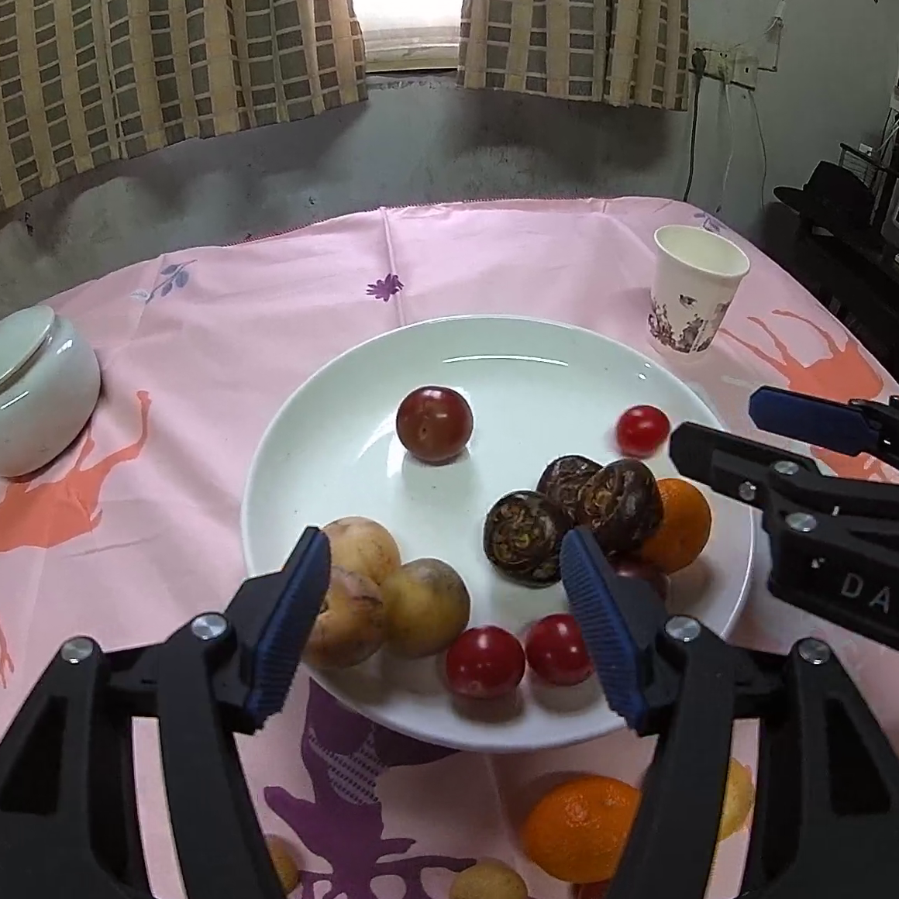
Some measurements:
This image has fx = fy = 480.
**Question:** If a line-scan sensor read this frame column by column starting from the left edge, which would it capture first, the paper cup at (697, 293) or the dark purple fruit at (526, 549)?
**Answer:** the dark purple fruit

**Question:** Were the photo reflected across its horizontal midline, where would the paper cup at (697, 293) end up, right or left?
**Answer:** right

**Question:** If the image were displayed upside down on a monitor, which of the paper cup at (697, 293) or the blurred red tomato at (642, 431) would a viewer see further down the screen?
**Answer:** the paper cup

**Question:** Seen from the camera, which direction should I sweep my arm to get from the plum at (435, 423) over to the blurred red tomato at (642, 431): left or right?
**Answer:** right

